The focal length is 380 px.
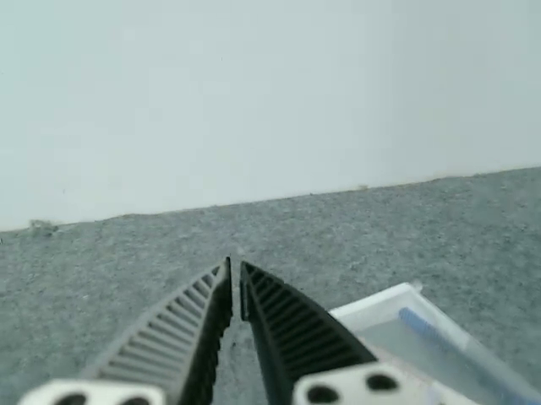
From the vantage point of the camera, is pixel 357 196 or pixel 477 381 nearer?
pixel 477 381

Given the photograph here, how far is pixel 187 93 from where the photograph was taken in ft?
1.29

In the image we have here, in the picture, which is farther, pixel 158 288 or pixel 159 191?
pixel 159 191

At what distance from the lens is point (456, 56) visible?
1.318 ft

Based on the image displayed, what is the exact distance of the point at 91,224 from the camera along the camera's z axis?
1.365 feet

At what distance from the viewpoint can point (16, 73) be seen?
364 mm

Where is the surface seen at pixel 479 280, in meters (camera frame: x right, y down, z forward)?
(0.161, 0.058, 0.293)

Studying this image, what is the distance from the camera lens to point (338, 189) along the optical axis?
46.6 cm

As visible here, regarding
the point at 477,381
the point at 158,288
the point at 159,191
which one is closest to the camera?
the point at 477,381

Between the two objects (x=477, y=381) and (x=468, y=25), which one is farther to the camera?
(x=468, y=25)

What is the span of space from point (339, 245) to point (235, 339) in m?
0.13

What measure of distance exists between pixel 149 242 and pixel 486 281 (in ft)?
0.98

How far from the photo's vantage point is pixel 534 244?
1.064 ft

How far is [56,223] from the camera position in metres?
0.42

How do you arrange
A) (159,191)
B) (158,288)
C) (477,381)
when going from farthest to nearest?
1. (159,191)
2. (158,288)
3. (477,381)

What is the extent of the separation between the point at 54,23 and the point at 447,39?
0.38 metres

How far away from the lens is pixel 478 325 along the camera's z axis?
25.9 centimetres

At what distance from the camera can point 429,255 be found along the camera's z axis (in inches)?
12.72

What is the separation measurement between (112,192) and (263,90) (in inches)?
8.14

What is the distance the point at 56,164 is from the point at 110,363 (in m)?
0.40

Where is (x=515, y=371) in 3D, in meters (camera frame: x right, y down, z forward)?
(0.148, 0.101, 0.229)

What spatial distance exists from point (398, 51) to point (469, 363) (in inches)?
11.89

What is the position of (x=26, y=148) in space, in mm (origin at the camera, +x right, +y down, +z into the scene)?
(-258, -61, 407)
